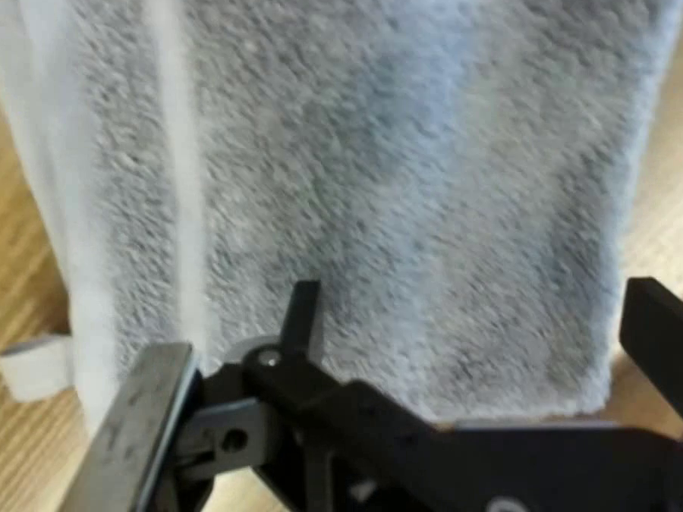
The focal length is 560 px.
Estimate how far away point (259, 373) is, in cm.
10.9
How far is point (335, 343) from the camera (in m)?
0.194
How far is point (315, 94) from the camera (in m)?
0.166
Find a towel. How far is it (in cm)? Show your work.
Position in the image: (366, 186)
Edges: (35, 198), (632, 198)
Size in pixels = 632 - 35 = 597 px
True size ~ 19.1 cm
Distance = focal length * true size / size in pixels = 560 * 19.1 / 597 = 17.9 cm
